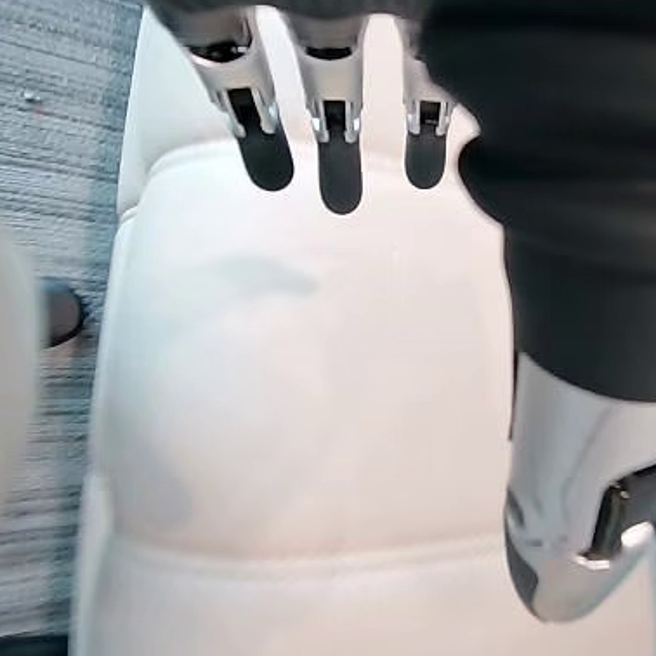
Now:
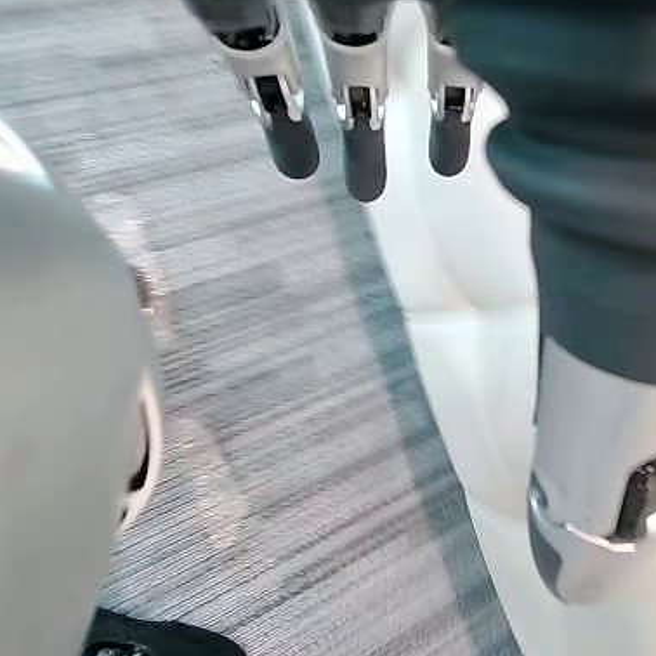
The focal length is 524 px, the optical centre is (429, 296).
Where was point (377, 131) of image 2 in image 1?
moved
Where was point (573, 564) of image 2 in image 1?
on the gripper
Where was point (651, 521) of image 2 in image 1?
on the gripper
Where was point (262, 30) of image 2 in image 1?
on the gripper
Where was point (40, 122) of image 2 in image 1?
out of view
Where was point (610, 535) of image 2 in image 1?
on the gripper
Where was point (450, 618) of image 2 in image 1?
out of view
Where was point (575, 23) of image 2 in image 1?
on the gripper
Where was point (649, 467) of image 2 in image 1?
on the gripper
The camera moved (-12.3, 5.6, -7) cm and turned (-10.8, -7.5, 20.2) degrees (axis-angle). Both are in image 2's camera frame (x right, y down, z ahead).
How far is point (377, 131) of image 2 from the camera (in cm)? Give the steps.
Same point in image 1: it moved, so can't triangulate
Estimated depth ~ 16.8 cm
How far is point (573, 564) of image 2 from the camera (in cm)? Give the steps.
Same point in image 1: it moves with the camera, so can't triangulate
Estimated depth ~ 8.3 cm
